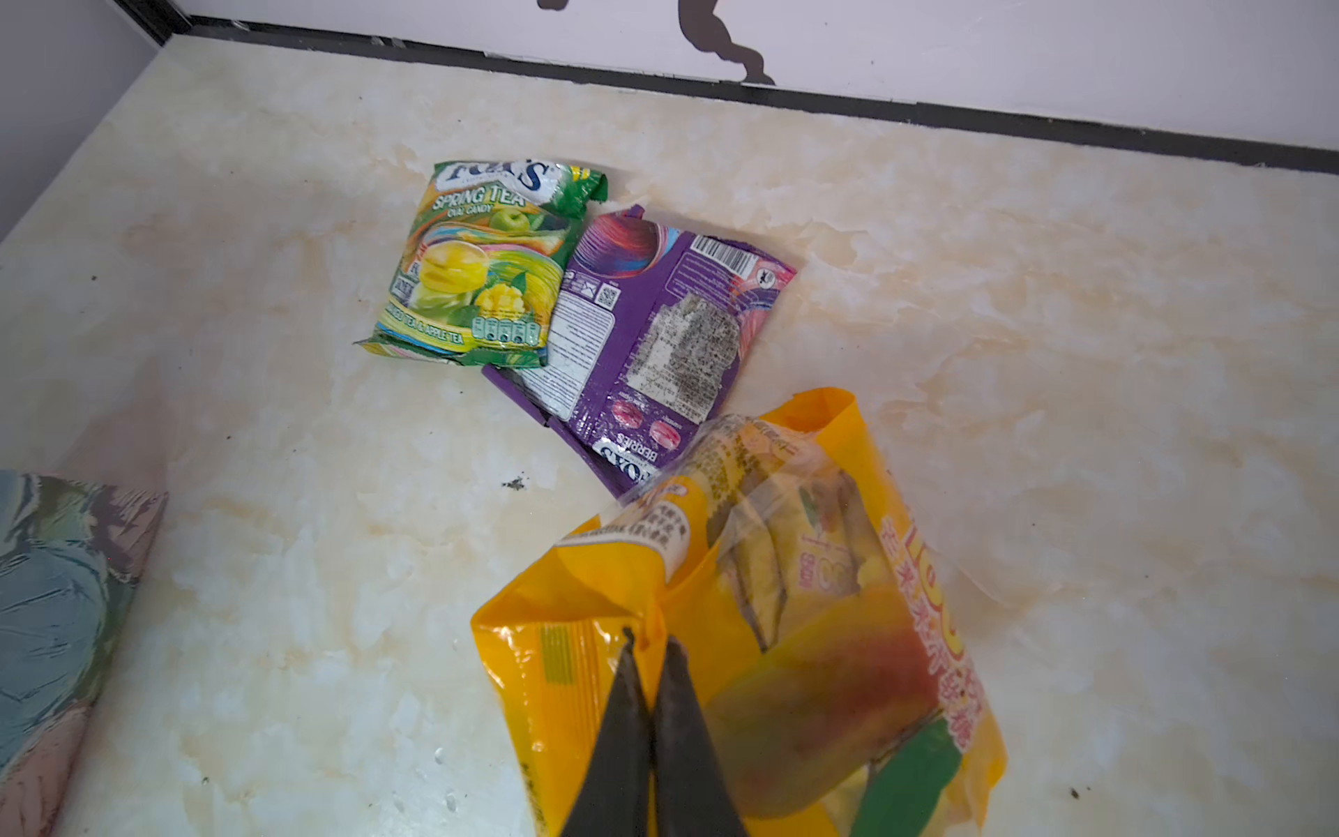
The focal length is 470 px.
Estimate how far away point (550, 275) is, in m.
0.275
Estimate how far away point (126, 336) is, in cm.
35.1
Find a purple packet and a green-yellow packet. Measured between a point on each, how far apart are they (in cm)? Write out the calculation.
Purple packet: pixel (667, 298), depth ~ 26.0 cm
Green-yellow packet: pixel (476, 283), depth ~ 27.9 cm
Difference in the image plane ~ 11.3 cm
Depth difference = 27.9 - 26.0 = 1.9 cm
Distance = sqrt(difference in the image plane**2 + depth difference**2) = sqrt(11.3**2 + 1.9**2) = 11.5 cm
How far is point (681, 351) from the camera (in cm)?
26.0
